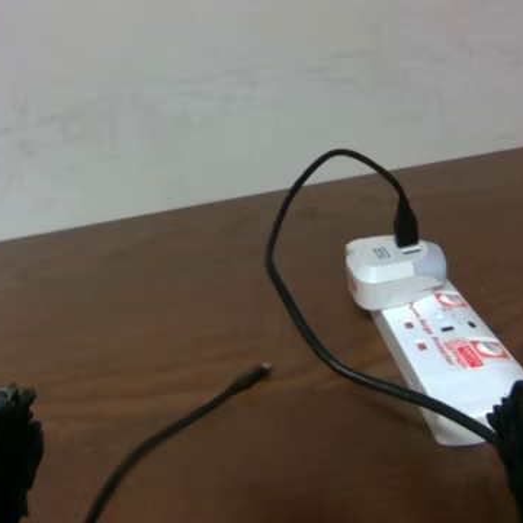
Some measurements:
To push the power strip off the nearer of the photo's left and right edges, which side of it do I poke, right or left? left
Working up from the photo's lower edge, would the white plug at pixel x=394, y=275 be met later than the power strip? yes
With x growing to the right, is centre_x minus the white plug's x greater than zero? no
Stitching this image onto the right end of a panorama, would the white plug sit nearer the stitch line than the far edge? no
